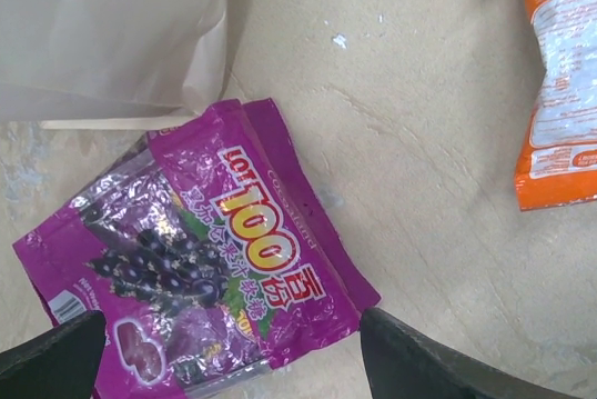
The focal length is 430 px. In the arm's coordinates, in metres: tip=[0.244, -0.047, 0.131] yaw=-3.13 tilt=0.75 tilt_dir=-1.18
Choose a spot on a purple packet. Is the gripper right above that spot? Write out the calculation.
Purple packet: at (203, 247)
Where the gripper would land: (278, 280)
Error right in the picture ~ -0.040 m
Error up in the picture ~ 0.013 m
Picture right, in the arm's axes = (cos(yaw), sin(yaw)) = (cos(-3.13), sin(-3.13)) = (-1.000, -0.012)
Picture up, in the arm's axes = (-sin(yaw), cos(yaw)) = (0.012, -1.000)
Move = error right * picture right + error up * picture up = -0.040 * (-1.000, -0.012) + 0.013 * (0.012, -1.000) = (0.040, -0.013) m
Goal = tip + move = (0.244, -0.047) + (0.040, -0.013) = (0.284, -0.060) m
Length of the move = sqrt(0.040**2 + (-0.013)**2) = 0.042 m
Lined up (within 0.02 m)? 0.042 >= 0.02, so no
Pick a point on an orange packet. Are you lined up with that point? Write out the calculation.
Orange packet: at (562, 163)
Where the gripper would land: (278, 280)
Error right in the picture ~ 0.122 m
Error up in the picture ~ 0.055 m
Picture right, in the arm's axes = (cos(yaw), sin(yaw)) = (cos(-3.13), sin(-3.13)) = (-1.000, -0.012)
Picture up, in the arm's axes = (-sin(yaw), cos(yaw)) = (0.012, -1.000)
Move = error right * picture right + error up * picture up = 0.122 * (-1.000, -0.012) + 0.055 * (0.012, -1.000) = (-0.121, -0.056) m
Goal = tip + move = (0.244, -0.047) + (-0.121, -0.056) = (0.123, -0.103) m
Length of the move = sqrt((-0.121)**2 + (-0.056)**2) = 0.133 m
Lined up (within 0.02 m)? 0.133 >= 0.02, so no
